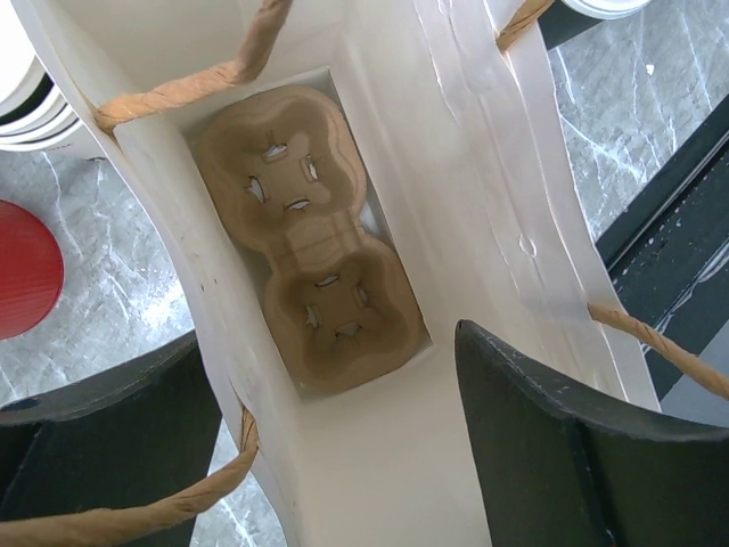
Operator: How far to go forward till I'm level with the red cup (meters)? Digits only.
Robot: 0.113
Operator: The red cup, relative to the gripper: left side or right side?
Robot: left
